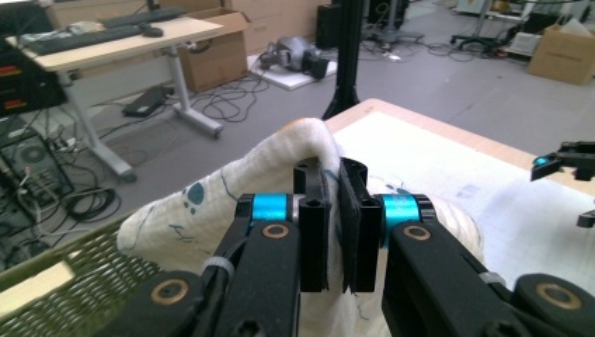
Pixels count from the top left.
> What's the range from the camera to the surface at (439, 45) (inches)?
about 129 inches
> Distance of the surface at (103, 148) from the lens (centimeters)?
about 167 centimeters
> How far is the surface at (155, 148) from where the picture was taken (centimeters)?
about 180 centimeters
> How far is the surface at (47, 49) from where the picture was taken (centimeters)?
about 121 centimeters
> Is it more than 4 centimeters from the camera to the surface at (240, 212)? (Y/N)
Y
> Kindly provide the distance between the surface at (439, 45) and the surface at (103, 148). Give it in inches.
about 130 inches
